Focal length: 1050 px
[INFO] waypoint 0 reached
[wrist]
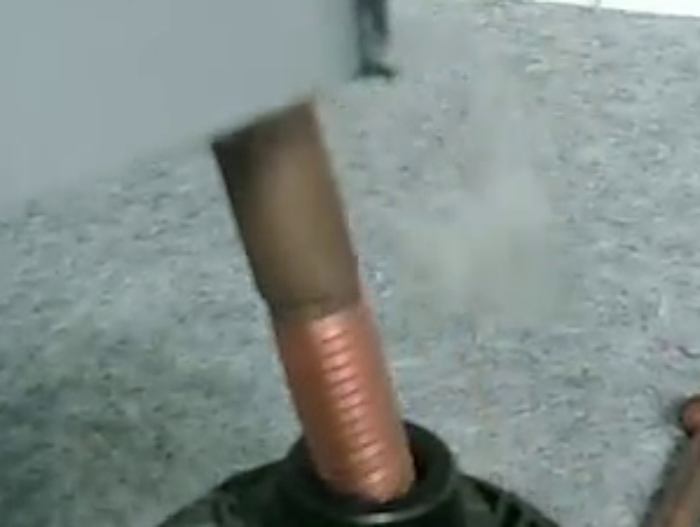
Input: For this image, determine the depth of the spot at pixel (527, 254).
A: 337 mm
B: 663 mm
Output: A
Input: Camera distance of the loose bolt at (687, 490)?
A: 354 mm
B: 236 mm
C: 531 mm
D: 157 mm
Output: B
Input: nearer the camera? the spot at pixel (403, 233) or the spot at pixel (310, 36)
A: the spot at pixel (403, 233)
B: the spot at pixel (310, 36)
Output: B
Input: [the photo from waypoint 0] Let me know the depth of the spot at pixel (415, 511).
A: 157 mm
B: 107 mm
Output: B
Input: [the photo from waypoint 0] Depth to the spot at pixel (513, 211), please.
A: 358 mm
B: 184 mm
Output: A
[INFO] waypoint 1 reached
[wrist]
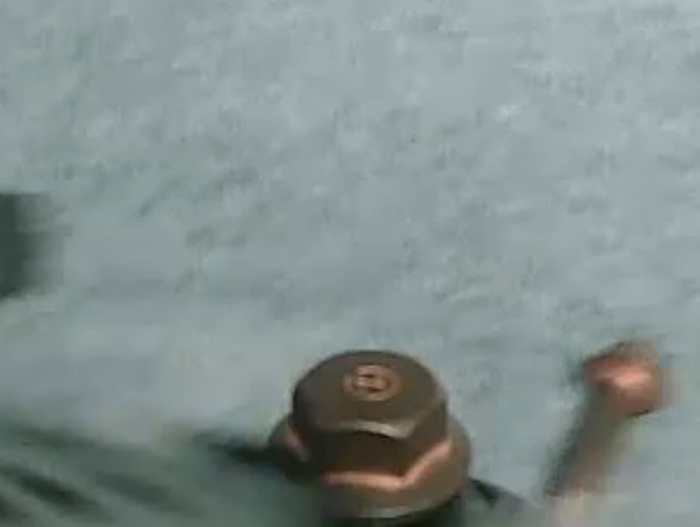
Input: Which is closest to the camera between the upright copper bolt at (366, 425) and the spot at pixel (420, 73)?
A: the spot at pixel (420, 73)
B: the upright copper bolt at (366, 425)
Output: B
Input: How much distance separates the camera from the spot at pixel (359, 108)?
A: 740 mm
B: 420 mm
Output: B
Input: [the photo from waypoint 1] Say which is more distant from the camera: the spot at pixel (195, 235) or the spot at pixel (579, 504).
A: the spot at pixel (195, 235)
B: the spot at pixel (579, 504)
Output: A
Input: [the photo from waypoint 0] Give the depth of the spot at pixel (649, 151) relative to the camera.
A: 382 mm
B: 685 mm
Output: A
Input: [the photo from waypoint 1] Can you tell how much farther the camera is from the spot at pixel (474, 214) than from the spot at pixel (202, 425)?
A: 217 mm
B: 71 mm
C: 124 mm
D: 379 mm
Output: B
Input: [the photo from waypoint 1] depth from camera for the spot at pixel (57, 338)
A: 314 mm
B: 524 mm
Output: A
